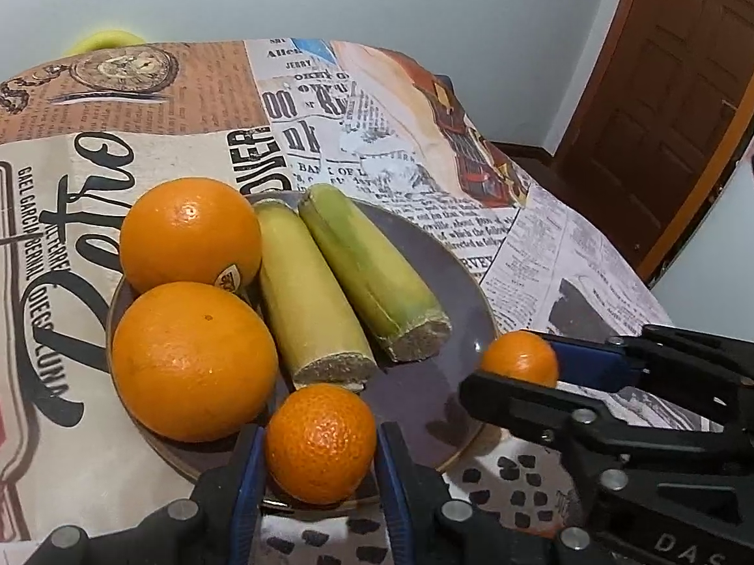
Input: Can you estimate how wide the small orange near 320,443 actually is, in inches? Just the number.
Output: 1.2
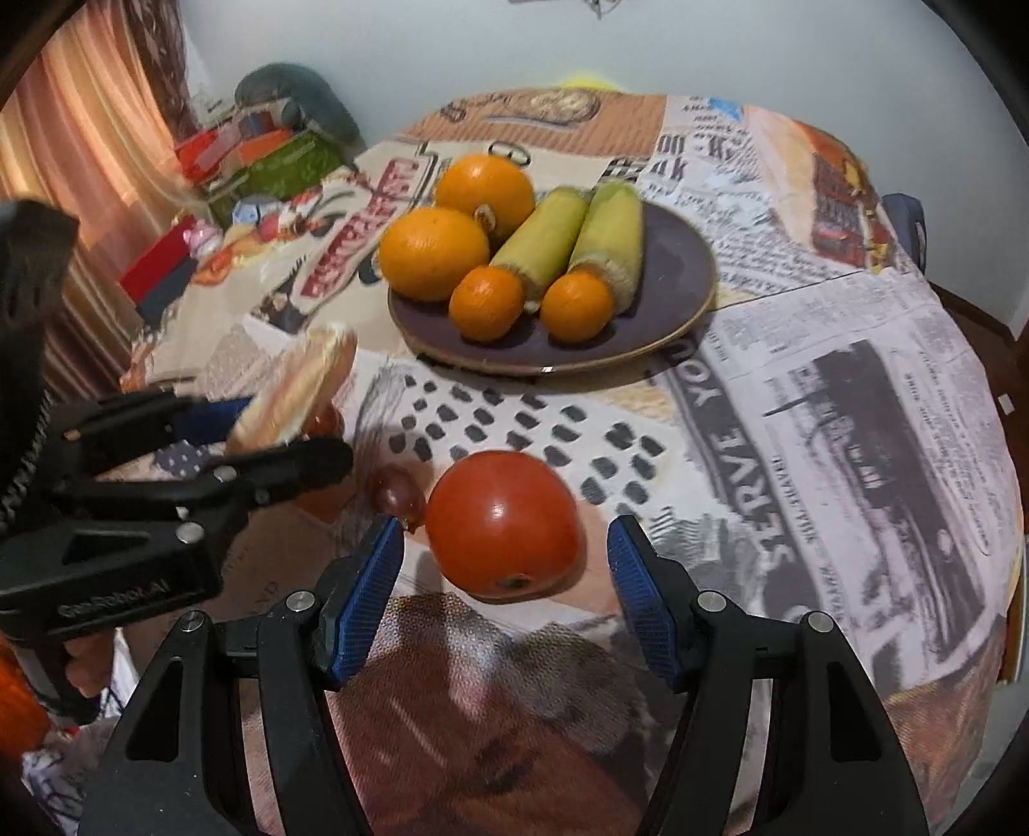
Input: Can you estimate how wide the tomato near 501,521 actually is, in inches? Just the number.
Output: 1.8
